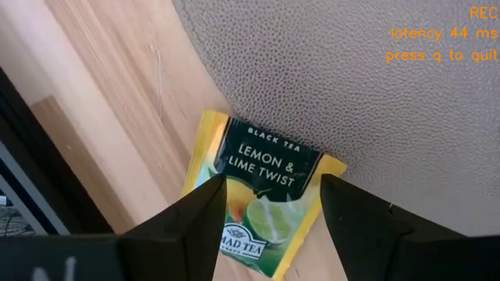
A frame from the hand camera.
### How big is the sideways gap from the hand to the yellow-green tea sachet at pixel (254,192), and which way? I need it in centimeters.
left 0.9cm

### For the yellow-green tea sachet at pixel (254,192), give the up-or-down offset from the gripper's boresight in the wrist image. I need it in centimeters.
down 0.3cm

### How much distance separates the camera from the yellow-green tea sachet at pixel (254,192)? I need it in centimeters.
11.0cm

